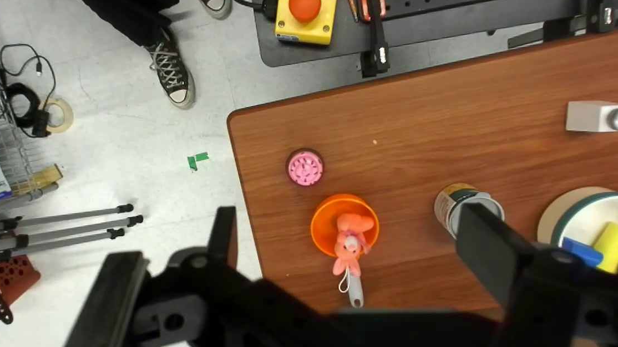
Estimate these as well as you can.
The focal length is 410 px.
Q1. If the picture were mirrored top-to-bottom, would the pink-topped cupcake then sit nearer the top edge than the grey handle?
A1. no

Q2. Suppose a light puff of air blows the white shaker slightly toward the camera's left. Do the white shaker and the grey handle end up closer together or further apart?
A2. closer together

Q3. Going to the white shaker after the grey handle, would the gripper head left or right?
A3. right

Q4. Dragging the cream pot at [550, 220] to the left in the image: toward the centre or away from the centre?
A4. toward the centre

